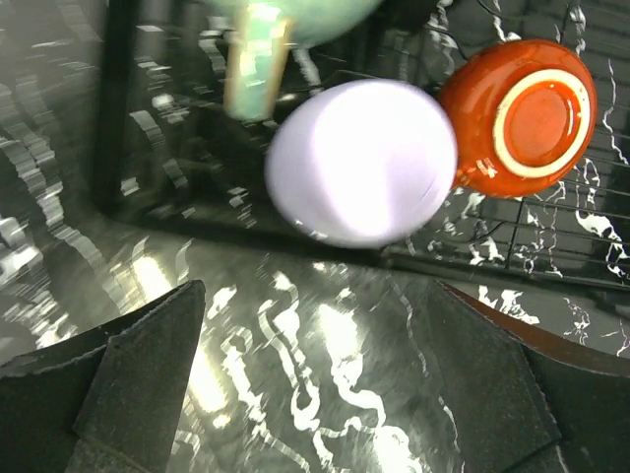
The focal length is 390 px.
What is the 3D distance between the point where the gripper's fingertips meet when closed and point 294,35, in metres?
0.11

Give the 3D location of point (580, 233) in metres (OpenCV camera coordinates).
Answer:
(0.200, -0.006, 0.292)

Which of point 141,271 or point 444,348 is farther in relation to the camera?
point 141,271

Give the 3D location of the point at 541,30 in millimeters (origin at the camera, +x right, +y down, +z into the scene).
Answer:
(154, -145, 263)

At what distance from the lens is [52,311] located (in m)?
0.25

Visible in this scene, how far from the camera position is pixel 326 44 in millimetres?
245

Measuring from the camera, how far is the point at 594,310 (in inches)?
12.05

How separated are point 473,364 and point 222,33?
0.760 ft

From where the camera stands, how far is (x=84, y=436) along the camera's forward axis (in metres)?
0.07

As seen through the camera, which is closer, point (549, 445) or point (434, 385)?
point (549, 445)

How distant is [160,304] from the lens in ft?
0.38

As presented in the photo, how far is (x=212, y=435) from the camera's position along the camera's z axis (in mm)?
279

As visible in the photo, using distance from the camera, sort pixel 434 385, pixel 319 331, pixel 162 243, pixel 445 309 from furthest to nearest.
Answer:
pixel 434 385
pixel 319 331
pixel 162 243
pixel 445 309

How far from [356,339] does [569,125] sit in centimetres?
18.6

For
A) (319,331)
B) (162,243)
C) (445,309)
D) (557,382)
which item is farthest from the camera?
(319,331)

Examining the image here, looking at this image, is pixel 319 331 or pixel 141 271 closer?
pixel 141 271

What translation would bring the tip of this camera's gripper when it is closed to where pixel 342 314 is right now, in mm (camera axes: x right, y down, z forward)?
(18, 34, 128)

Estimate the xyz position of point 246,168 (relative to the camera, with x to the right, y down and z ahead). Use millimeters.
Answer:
(-47, -47, 251)

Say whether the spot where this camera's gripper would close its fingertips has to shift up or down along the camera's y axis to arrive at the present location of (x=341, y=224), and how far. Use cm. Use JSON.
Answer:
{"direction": "up", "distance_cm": 2.5}

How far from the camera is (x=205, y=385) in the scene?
10.70 inches

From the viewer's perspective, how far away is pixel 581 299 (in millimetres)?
303

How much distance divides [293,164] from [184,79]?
14.5 cm

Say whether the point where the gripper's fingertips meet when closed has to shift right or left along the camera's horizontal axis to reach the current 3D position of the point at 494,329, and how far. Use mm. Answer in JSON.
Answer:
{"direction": "right", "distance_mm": 45}

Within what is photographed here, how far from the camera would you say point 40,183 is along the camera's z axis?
23.6 cm

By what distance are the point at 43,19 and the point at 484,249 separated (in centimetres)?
31.9

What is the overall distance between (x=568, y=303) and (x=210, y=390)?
282 millimetres

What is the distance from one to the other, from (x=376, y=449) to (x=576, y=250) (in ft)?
0.72
